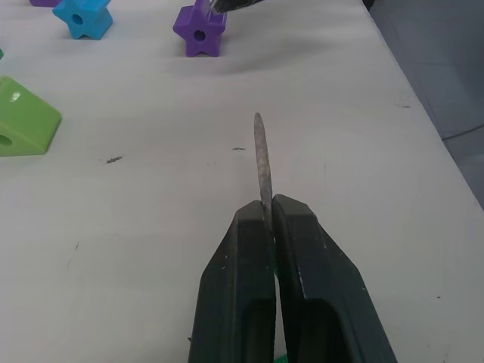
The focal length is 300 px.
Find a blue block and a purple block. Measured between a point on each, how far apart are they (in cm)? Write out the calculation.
Blue block: at (88, 18), depth ≈ 21.0 cm
Purple block: at (200, 26), depth ≈ 18.4 cm
Gap in the image plane ≈ 8.6 cm
Depth gap = 21.0 − 18.4 = 2.6 cm
Straight-line distance = √(gap in the image plane² + depth gap²) = √(8.6² + 2.6²) = 9.0 cm
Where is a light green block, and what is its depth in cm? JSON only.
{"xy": [29, 120], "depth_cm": 15.0}
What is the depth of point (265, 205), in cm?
9.9
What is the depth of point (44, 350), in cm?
9.7
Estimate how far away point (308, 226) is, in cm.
7.6
